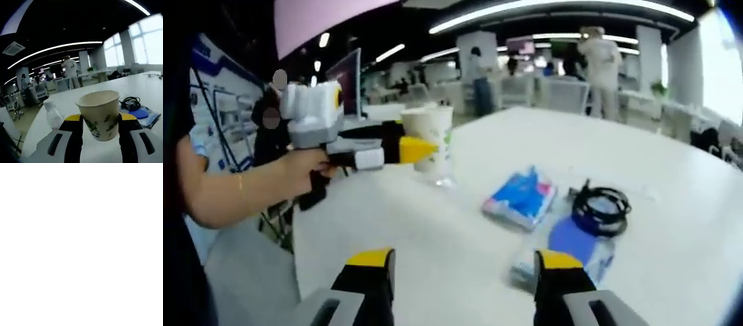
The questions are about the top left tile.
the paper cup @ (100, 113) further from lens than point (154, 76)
No.
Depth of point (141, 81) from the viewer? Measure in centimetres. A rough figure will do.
Approximately 64 cm.
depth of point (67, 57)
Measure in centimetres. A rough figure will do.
Maybe 253 cm.
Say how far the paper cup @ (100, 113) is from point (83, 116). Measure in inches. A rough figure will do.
I get 1 in.
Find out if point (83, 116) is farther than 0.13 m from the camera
No.
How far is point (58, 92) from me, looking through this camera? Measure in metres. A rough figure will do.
Its depth is about 1.48 m.
